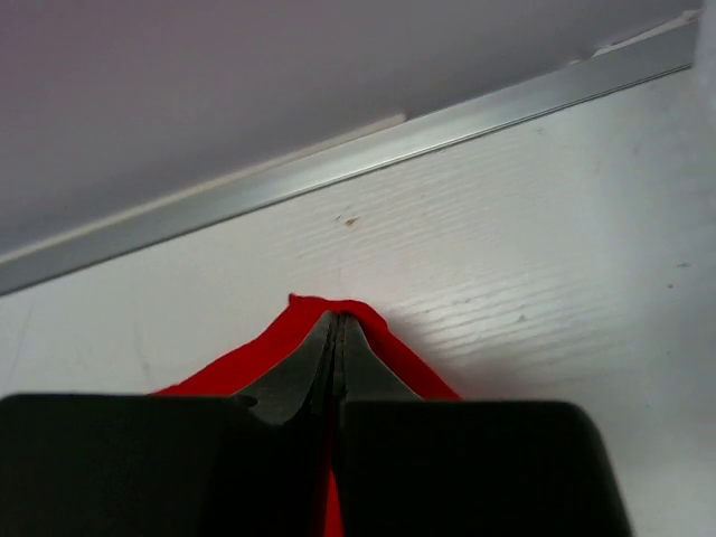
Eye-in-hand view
### Compute the depth of the spot at (156, 120) in camera coordinates. (in millimeters)
206

### Say the depth of the spot at (74, 191). (in millimeters)
244

### How far apart are the spot at (178, 21) and the spot at (227, 57) in real space, point to point (millimeters)?
24

### Estimate the distance between the camera and the spot at (178, 21). (in millimeters)
160

### Give the 3D distance separating the spot at (68, 263) and the spot at (74, 191). (in millimeters)
49

### Which one is farther, camera-wise: the spot at (634, 366) or the spot at (68, 263)?
spot at (68, 263)

### depth of the spot at (227, 57)
(in millimeters)
181

